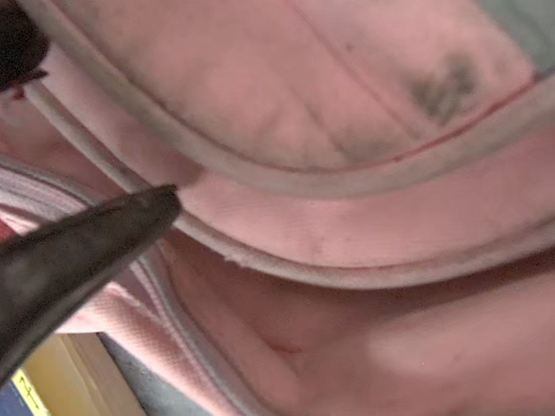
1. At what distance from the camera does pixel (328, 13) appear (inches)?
2.7 in
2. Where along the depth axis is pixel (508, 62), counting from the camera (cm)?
5.6 cm
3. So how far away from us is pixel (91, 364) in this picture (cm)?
18.6 cm
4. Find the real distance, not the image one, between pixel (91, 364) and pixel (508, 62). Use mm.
197 mm
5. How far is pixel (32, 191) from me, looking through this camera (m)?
0.110 m
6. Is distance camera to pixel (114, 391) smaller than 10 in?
Yep
